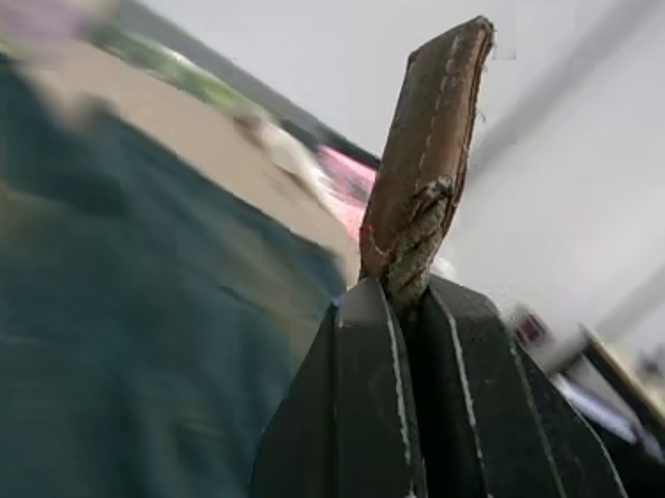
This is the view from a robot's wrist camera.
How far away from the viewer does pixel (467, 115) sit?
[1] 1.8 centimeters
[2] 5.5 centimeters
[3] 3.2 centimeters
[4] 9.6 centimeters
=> 4
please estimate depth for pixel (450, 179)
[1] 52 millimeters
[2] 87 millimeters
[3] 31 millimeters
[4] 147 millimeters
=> 2
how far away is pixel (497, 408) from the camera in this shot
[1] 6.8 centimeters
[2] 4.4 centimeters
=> 1
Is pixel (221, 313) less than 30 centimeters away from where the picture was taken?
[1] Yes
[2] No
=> 2
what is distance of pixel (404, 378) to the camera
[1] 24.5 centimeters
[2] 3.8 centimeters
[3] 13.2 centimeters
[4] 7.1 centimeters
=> 4
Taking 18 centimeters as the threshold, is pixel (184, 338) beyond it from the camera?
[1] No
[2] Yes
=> 2
